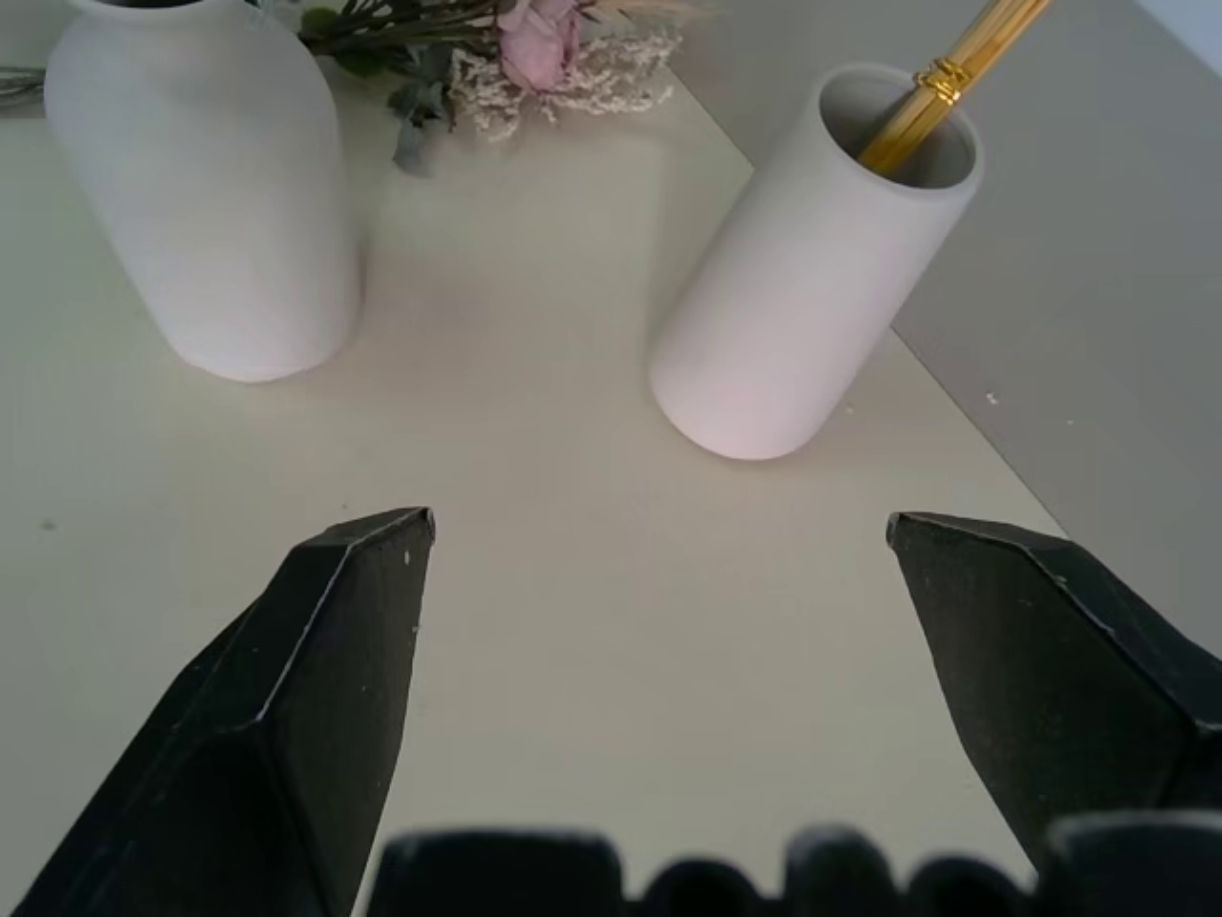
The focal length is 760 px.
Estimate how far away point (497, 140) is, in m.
0.365
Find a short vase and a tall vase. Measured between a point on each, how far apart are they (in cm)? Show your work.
Short vase: pixel (201, 182), depth: about 20.1 cm
Tall vase: pixel (812, 268), depth: about 22.5 cm
Offset across the image: about 17.2 cm
Depth offset = 22.5 - 20.1 = 2.4 cm
Distance = sqrt(offset across the image^2 + depth offset^2) = sqrt(17.2^2 + 2.4^2) = 17.4 cm
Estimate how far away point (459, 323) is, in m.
0.317
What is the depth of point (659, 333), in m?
0.306
